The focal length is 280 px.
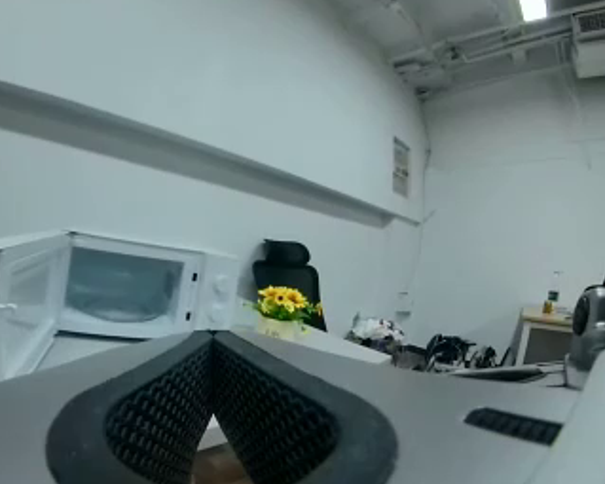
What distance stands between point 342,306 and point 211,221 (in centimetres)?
145.9

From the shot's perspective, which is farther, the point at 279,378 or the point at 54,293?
the point at 54,293

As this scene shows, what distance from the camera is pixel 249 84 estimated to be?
1.429 meters

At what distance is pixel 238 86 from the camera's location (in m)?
1.372

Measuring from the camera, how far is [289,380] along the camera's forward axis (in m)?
0.082

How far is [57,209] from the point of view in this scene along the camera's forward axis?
2.973 ft

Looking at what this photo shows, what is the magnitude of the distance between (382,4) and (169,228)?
2424mm

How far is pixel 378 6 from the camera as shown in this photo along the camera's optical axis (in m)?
1.995

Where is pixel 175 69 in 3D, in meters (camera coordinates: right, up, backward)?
(-0.561, 0.812, -1.089)

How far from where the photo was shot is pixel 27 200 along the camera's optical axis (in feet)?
2.633

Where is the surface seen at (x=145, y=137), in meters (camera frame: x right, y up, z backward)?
(-0.738, 0.495, -1.159)

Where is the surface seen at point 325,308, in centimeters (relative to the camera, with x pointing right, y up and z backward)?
(18.6, -52.2, -234.6)

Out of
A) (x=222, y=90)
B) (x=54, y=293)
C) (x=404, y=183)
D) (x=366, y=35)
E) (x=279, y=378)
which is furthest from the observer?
(x=404, y=183)

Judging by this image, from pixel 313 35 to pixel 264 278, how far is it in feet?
5.780

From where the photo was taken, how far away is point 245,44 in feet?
4.523

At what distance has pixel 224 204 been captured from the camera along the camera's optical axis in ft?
5.110

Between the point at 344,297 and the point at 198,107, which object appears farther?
the point at 344,297

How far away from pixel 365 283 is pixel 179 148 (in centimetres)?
205.7

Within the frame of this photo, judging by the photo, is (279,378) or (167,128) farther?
(167,128)

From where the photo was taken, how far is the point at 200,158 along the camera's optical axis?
1.406 m

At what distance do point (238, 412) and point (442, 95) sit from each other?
4066 mm

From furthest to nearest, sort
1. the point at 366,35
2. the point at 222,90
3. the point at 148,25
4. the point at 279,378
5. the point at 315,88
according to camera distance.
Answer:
the point at 366,35 → the point at 315,88 → the point at 222,90 → the point at 148,25 → the point at 279,378

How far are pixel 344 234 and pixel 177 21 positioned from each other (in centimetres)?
195.0
